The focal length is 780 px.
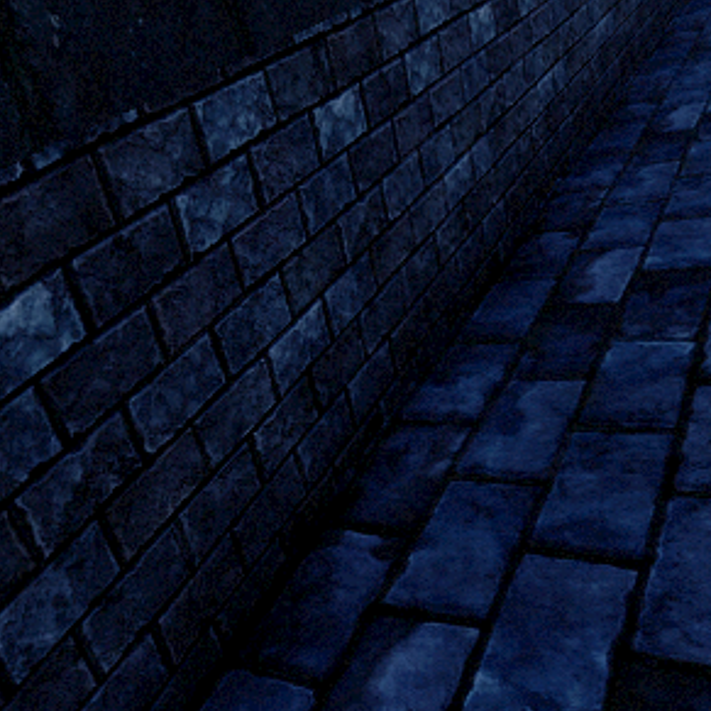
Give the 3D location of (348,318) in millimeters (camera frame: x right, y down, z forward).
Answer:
(-37, -97, 2353)

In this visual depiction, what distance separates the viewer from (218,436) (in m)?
1.78

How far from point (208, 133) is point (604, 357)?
1.49m

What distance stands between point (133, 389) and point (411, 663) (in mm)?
829

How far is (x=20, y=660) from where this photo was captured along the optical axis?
1.25 m

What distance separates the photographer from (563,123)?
4509 millimetres

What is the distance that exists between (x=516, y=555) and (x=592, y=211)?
2387 mm

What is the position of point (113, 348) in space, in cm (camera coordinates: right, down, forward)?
(-48, -1, 148)

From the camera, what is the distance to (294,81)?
209cm

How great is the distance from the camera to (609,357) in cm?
264

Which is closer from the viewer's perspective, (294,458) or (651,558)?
(651,558)

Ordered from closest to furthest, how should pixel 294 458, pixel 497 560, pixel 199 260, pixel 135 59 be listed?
pixel 135 59
pixel 199 260
pixel 497 560
pixel 294 458

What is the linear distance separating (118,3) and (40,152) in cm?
37

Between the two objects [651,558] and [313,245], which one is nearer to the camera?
[651,558]

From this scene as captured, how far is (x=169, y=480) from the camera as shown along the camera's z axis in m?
1.62

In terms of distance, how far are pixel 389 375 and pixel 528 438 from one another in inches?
20.3

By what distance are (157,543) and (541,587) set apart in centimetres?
86

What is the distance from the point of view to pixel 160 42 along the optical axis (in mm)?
1617

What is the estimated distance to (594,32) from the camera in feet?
16.7

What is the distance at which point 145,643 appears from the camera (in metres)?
1.54

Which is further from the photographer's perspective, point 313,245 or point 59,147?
point 313,245

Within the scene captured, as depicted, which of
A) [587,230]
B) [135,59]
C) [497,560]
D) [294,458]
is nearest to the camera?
[135,59]

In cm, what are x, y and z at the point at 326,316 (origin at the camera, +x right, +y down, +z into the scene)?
(-10, -10, 224)
